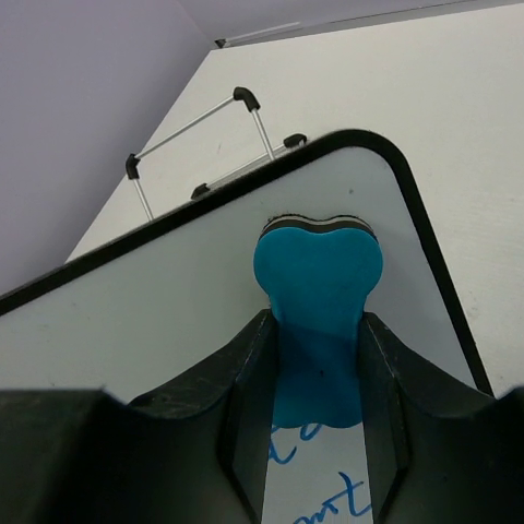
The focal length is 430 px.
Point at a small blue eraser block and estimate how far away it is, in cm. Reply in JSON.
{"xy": [317, 273], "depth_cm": 12.7}
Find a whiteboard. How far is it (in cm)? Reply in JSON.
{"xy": [147, 305], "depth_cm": 15.0}
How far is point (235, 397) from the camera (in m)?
0.079
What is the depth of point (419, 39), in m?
0.440
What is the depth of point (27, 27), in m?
0.566
